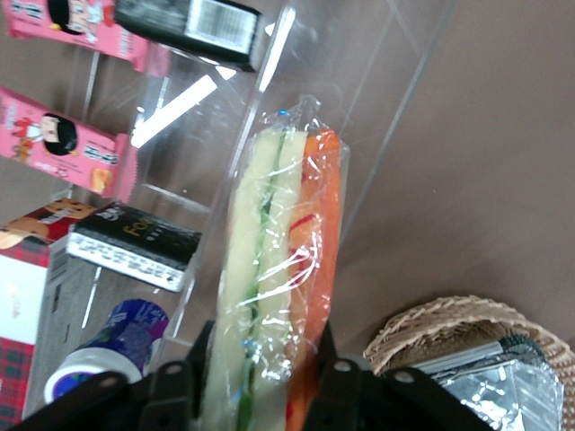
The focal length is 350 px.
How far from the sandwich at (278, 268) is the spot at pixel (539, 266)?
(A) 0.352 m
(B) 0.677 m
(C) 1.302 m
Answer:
A
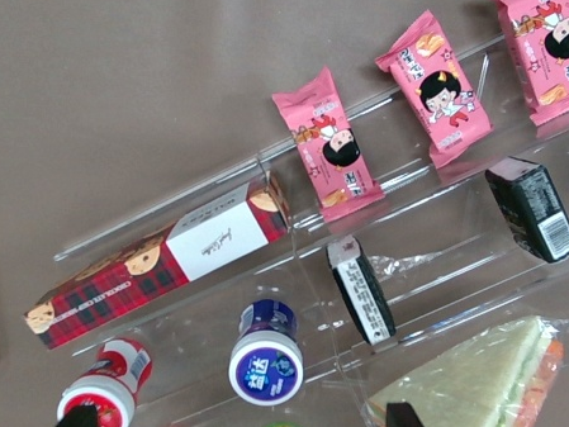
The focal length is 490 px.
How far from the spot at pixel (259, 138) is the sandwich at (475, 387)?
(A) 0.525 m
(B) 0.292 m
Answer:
B
